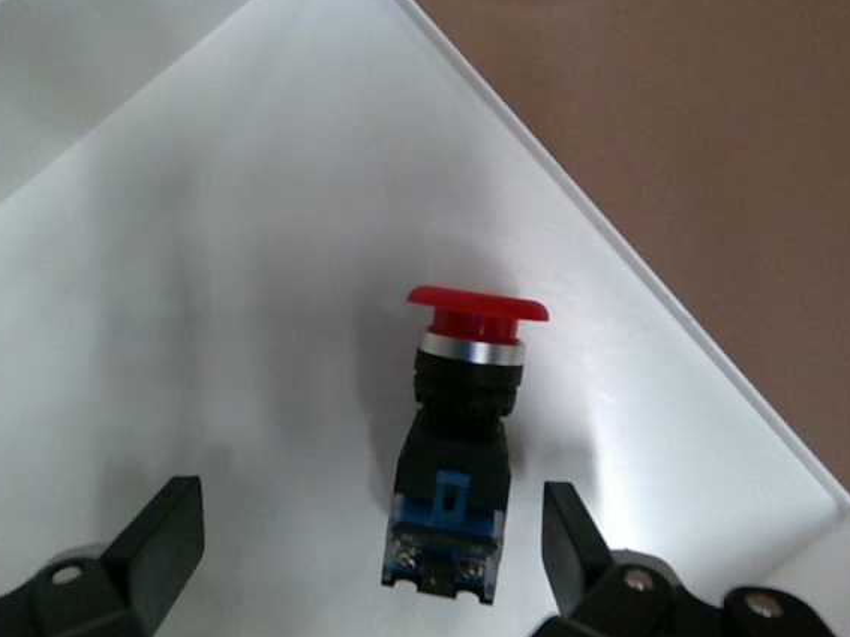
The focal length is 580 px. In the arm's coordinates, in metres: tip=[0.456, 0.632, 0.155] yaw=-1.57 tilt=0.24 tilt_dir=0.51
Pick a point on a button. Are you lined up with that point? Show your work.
Button: pixel (462, 439)
Spot straight below the gripper: (385, 483)
Offset right in the picture ≈ 0.024 m
Offset up in the picture ≈ 0.012 m
Picture right, in the arm's axes = (cos(yaw), sin(yaw)) = (cos(-1.57), sin(-1.57)) = (0.001, -1.000)
Picture up, in the arm's axes = (-sin(yaw), cos(yaw)) = (1.000, 0.001)
Move = offset right × picture right + offset up × picture up = 0.024 × (0.001, -1.000) + 0.012 × (1.000, 0.001) = (0.012, -0.024) m
Goal = tip + move = (0.456, 0.632) + (0.012, -0.024) = (0.468, 0.608) m
Length of the move = √(0.012² + (-0.024)²) = 0.027 m
Lined up (within 0.02 m)? 0.027 ≥ 0.02, so no
